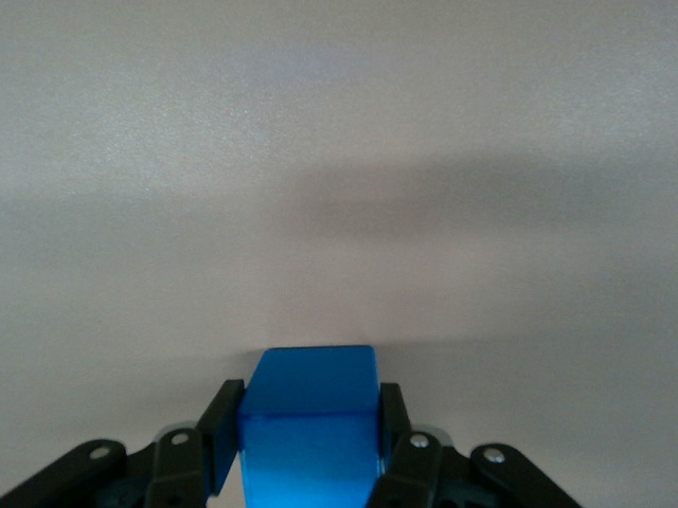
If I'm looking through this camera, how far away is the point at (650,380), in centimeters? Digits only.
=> 18.2
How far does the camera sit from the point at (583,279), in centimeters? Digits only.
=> 17.2
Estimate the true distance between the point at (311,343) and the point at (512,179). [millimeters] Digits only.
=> 109
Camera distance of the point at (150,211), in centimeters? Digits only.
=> 17.3
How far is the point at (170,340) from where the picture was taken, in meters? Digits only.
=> 0.186
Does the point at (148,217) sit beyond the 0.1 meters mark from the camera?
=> Yep.
